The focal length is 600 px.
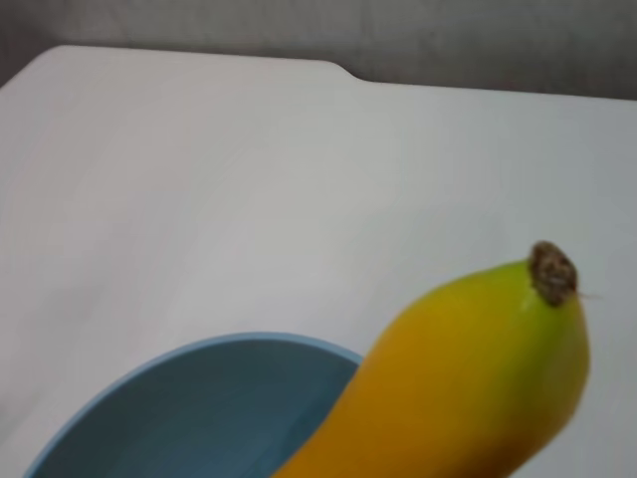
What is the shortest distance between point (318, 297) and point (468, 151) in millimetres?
151

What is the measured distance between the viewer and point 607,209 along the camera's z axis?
357 mm

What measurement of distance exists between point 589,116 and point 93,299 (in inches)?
14.35

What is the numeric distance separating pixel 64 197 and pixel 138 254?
0.126 metres

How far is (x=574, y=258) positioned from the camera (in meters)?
0.341

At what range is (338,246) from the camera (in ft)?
1.298

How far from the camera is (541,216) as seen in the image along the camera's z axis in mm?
367

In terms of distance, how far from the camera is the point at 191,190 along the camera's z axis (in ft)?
1.577

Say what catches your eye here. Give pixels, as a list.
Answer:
- banana [468, 378]

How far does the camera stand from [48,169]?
1.838ft

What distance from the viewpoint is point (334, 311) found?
0.361m

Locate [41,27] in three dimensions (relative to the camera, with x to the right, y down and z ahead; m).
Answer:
(-0.360, -0.270, 0.771)

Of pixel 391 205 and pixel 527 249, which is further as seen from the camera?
pixel 391 205

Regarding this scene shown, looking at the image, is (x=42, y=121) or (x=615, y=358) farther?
(x=42, y=121)

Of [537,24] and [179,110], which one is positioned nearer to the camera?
[537,24]

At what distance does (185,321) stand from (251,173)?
0.459 feet

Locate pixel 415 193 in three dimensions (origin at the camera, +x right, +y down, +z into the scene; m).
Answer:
(0.061, -0.032, 0.409)

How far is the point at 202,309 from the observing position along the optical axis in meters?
0.391
